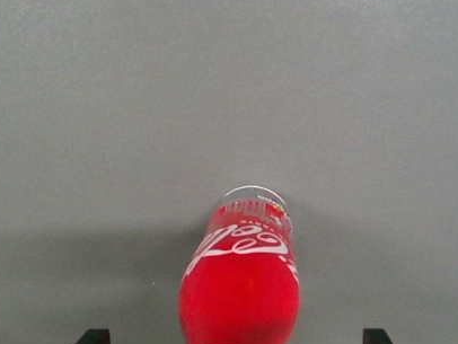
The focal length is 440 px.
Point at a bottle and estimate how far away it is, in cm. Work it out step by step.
Location: (239, 283)
Edges: (180, 319), (293, 329)
Apparent span = √((293 - 180)² + (329 - 319)²) = 113 px
Real span ≈ 4.0 cm
Depth = focal length · real span / apparent span = 440 · 4.0 / 113 = 15.6 cm
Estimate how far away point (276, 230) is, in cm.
20.0
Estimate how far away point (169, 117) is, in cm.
27.7
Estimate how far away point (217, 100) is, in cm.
27.5
